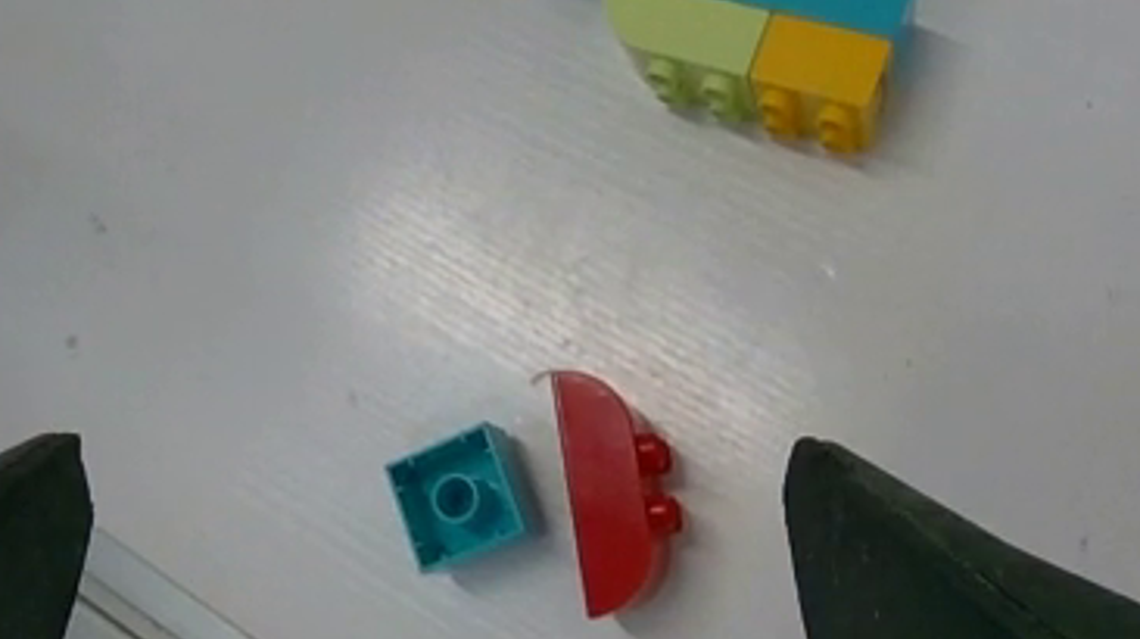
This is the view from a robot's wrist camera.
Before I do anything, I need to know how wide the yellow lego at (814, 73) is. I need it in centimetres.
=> 3.3 cm
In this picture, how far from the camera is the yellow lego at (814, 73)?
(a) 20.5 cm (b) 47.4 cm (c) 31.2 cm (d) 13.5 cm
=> c
